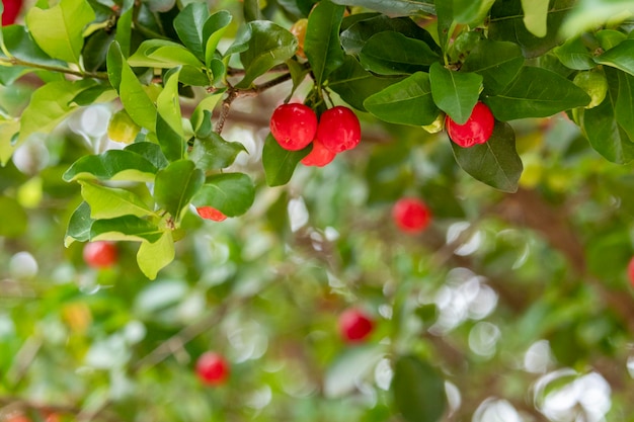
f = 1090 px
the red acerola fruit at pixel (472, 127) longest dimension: 2.1 cm
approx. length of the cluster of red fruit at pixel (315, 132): 4.3 cm
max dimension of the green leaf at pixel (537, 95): 4.4 cm
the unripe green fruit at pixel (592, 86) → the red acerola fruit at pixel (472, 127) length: 6.0 cm
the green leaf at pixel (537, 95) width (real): 2.2 cm
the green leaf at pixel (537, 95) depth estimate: 48.2 cm
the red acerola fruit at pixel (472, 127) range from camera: 48.4 cm
